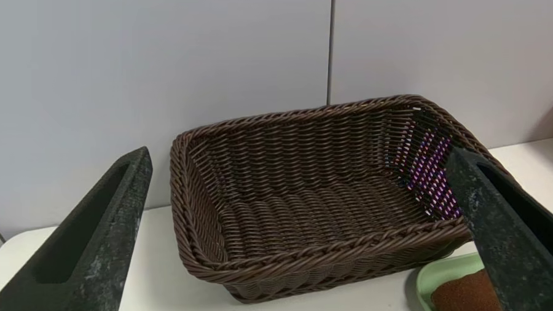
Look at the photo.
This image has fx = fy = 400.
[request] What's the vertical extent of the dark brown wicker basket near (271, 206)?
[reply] 0.107 m
